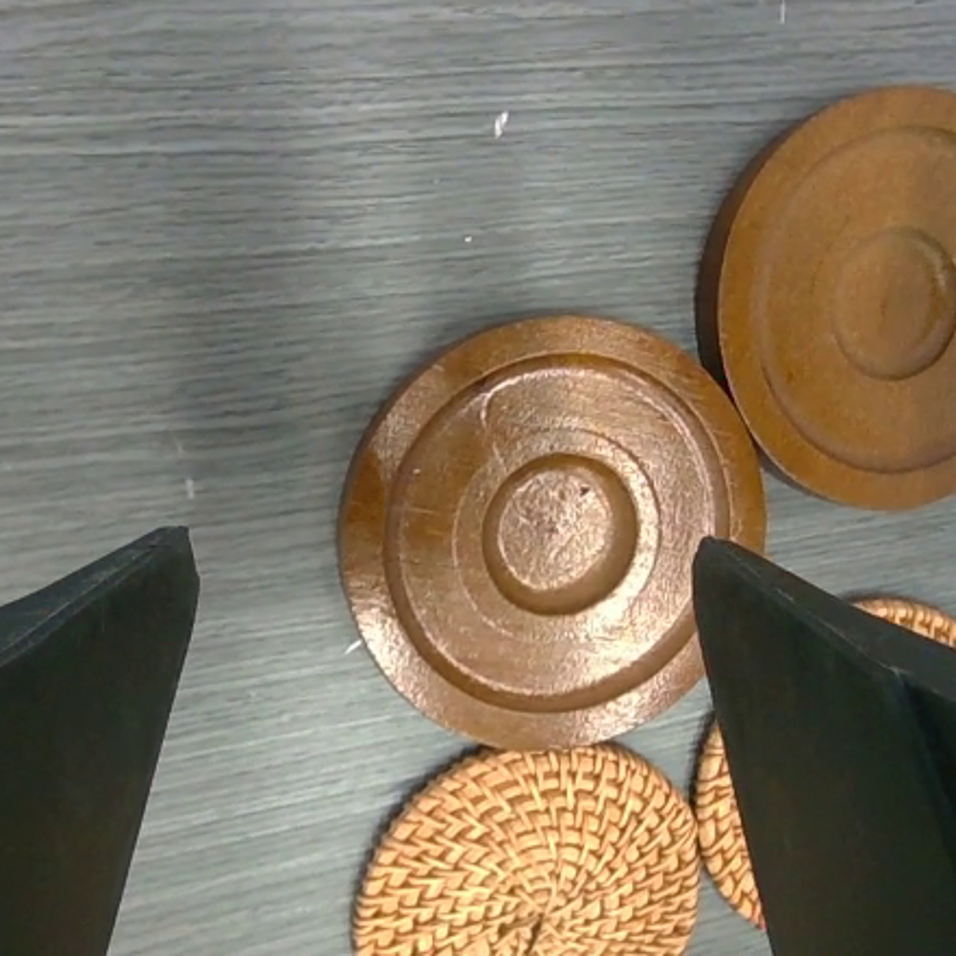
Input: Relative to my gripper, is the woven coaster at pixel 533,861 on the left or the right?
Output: That's right.
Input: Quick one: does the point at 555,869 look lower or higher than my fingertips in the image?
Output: In the image, the point at 555,869 appears lower than the fingertips.
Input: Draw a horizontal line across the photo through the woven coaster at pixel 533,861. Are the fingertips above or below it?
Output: In the photo, the fingertips are above the woven coaster at pixel 533,861.
